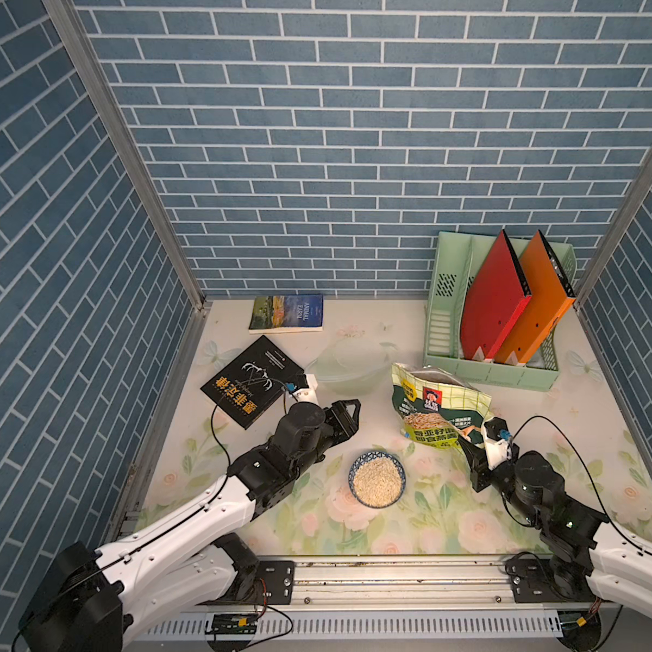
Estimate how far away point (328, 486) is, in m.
0.87
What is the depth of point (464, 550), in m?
0.79
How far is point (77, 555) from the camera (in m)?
0.43
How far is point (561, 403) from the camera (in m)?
1.01
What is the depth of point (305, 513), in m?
0.83
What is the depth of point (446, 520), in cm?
82.8
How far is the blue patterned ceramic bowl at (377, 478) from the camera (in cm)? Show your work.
Physical size ≈ 11.8 cm
Endpoints: (377, 449), (377, 508)
Size in pixels = 508 - 449 = 59 px
Focal length ≈ 400 px
Distance = focal length × physical size / size in pixels = 400 × 11.8 / 59 = 80.0 cm
